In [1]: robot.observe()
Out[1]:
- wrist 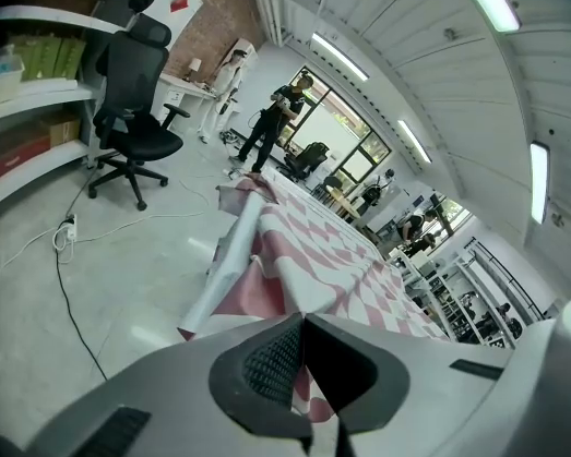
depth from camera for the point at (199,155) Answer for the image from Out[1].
7.6 feet

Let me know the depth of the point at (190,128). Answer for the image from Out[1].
8.4 feet

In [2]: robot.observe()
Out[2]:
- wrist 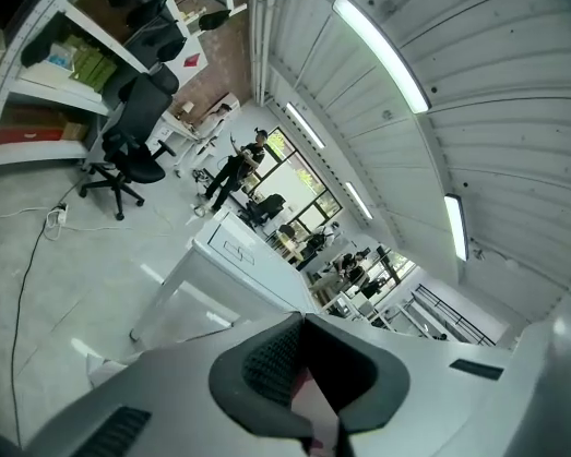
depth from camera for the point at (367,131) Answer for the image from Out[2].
8.3 feet

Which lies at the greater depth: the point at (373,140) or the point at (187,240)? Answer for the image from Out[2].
the point at (373,140)

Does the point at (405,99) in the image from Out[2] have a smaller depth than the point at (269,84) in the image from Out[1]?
yep

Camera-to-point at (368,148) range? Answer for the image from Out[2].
9.5 feet

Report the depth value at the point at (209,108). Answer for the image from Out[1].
8.1 feet

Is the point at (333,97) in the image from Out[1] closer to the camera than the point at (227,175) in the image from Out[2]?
nope

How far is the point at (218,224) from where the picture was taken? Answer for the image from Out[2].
2.8 feet

